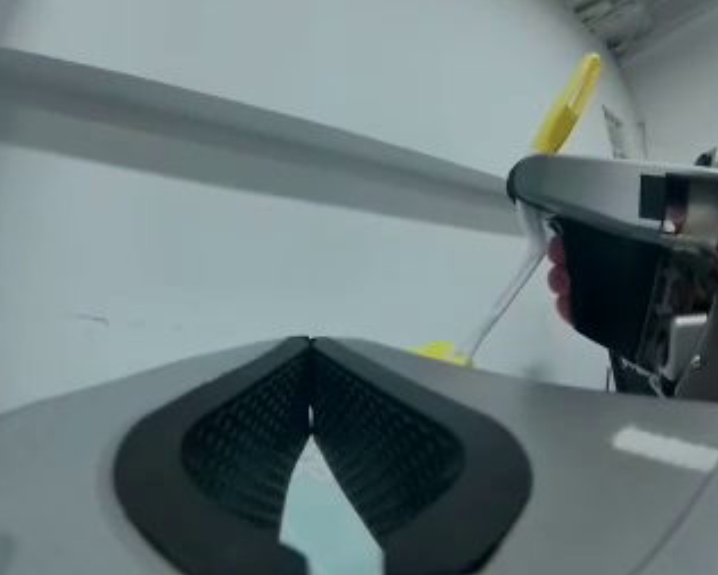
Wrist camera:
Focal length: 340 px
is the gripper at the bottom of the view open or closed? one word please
closed
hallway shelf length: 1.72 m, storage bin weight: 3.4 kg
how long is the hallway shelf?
1.72 m
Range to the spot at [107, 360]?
Measured from the camera, the spot at [107, 360] is 726 millimeters away.
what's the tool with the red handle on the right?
the handle is actually yellow, and it looks like a brush with a white neck.
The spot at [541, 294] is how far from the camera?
From the viewpoint of this photo, the spot at [541, 294] is 1735 millimeters away.
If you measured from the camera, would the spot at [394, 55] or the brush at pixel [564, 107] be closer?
Of the spot at [394, 55] and the brush at pixel [564, 107], the shallower in depth is the brush at pixel [564, 107].
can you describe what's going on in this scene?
a dark gripper with textured inner surfaces is in the foreground, in front of a plain pale wall or surface with a ledge running across it. on the right, another gripper-like device is holding a tool with a yellow handle and a white neck, with some reddish fingertip-like shapes next to it.
